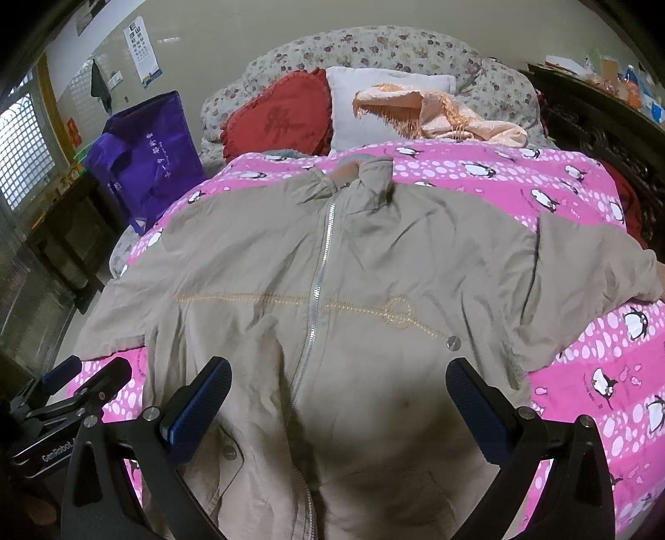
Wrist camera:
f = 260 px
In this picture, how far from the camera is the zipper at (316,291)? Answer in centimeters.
26.6
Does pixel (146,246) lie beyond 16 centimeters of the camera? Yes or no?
yes
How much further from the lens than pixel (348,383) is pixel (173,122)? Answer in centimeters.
24.9
